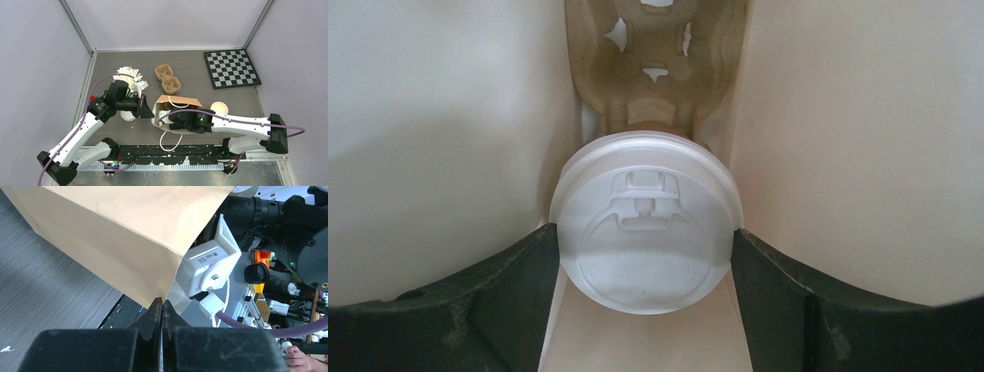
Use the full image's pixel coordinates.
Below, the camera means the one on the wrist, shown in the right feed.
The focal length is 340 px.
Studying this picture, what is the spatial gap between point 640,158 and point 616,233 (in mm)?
33

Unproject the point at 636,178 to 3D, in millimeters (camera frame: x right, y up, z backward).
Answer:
(-6, 5, -131)

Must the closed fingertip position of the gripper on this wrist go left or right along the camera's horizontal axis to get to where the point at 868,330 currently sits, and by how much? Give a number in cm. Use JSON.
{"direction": "right", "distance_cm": 3.8}

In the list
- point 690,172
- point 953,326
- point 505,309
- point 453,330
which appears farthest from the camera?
point 690,172

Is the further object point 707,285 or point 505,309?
point 707,285

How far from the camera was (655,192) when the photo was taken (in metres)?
0.13

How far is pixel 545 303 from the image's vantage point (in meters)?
0.12

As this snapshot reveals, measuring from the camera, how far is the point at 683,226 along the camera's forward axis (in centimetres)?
13.7

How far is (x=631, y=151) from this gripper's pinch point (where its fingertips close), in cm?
3.8

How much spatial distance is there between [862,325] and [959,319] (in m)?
0.01

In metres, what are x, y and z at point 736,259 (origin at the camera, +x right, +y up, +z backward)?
(0.034, -0.028, -0.134)

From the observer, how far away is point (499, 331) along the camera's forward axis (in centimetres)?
8.5

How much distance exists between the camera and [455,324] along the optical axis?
0.07m

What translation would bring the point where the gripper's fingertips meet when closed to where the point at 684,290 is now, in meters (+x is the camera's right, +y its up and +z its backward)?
(0.017, -0.027, 0.000)

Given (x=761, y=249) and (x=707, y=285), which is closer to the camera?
(x=761, y=249)

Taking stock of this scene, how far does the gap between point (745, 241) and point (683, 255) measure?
31mm

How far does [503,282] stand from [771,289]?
0.243 ft

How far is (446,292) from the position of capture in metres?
0.07

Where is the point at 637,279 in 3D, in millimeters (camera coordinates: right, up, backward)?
(-7, -39, -148)

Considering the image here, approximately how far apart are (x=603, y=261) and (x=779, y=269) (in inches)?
3.06

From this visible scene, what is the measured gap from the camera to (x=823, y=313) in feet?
0.22

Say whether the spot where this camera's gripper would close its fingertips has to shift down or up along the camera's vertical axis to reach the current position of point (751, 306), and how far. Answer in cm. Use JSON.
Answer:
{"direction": "down", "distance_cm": 2.2}

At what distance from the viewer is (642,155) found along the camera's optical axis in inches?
5.13

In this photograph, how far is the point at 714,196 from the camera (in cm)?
13.1

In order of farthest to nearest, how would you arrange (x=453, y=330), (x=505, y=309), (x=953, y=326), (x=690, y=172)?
(x=690, y=172)
(x=505, y=309)
(x=453, y=330)
(x=953, y=326)

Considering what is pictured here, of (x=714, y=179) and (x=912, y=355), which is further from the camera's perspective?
(x=714, y=179)
